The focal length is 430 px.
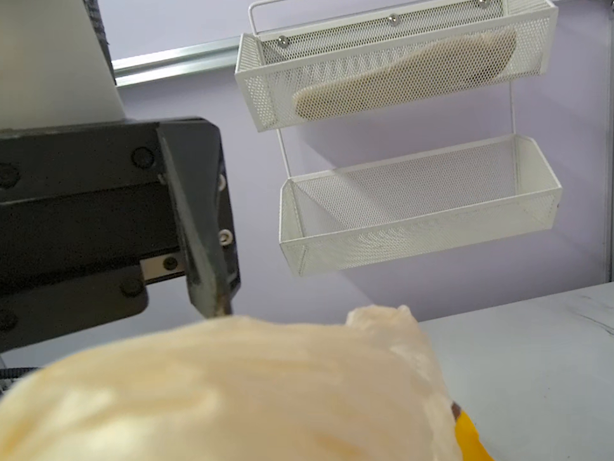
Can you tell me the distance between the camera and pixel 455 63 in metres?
0.43

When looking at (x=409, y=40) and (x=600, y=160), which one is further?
(x=600, y=160)

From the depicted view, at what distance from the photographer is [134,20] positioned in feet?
1.94

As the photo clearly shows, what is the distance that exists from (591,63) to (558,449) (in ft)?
1.54

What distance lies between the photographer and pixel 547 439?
0.36m

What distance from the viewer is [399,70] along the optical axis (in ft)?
1.43

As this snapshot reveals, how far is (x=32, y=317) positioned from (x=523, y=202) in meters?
0.44

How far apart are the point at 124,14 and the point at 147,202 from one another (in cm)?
50.5

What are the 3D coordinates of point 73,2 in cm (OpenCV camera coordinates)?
(-7.0, -6.5, 15.1)

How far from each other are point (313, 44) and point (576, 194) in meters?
0.42

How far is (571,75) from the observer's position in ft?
1.77

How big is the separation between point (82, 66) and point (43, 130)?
0.02 m

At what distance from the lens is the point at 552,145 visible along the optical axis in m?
0.57

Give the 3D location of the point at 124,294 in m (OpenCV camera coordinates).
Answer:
(-0.067, 0.023, 0.176)

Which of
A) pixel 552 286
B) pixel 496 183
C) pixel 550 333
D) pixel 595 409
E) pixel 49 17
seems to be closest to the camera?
pixel 49 17

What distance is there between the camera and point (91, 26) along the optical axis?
0.510ft

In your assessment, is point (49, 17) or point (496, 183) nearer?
point (49, 17)

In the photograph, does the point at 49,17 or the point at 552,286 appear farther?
the point at 552,286

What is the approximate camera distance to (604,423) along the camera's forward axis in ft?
1.18

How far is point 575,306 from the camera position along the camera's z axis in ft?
1.77

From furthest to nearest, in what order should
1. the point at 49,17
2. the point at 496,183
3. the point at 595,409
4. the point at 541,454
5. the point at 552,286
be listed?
the point at 552,286
the point at 496,183
the point at 595,409
the point at 541,454
the point at 49,17

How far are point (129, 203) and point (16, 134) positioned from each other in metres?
0.04

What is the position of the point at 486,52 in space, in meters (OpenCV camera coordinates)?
(0.185, -0.170, 0.420)
